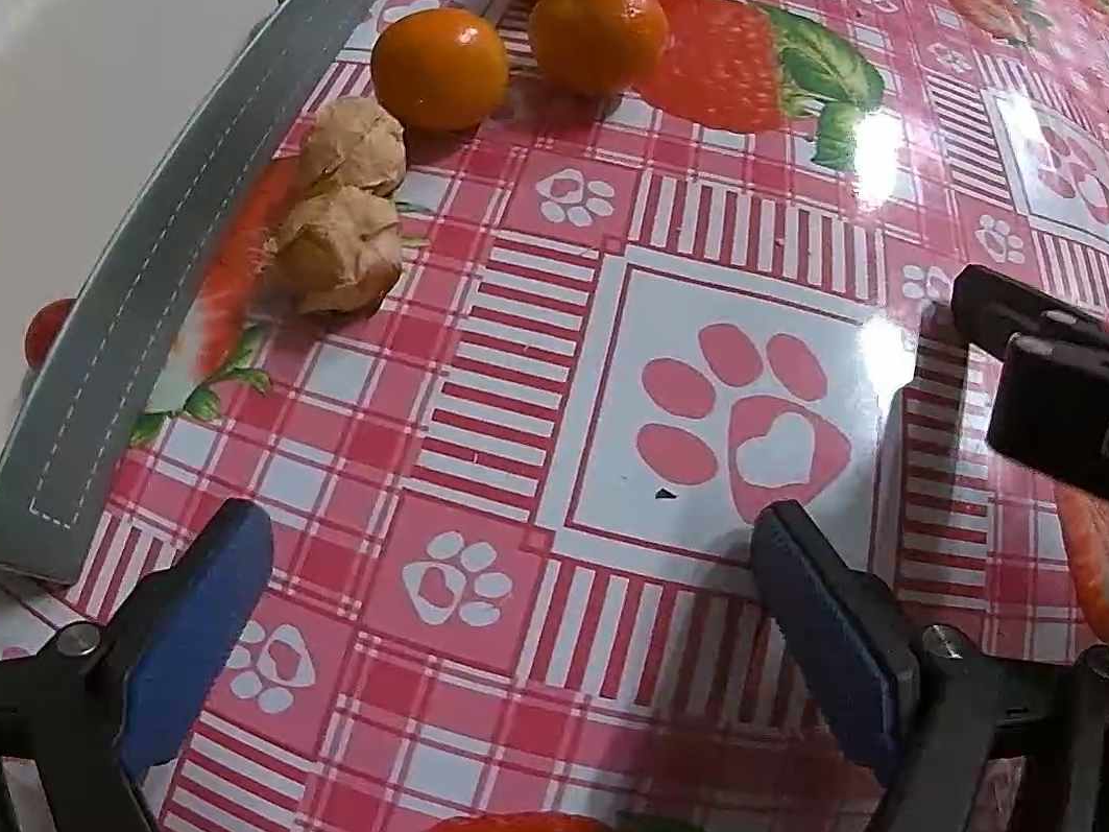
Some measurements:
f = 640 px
Prompt: With left and right reversed by mistake, which of the cherry tomato seen at [37, 332] or the paper-wrapped fruit seen at [338, 242] would be picked as 'the one on the right'?
Response: The cherry tomato

Prompt: To have a horizontal scan of the image reach the cherry tomato seen at [37, 332] before the tan wrinkled nut seen at [356, 143], should it begin at the left or right edge?
Response: Left

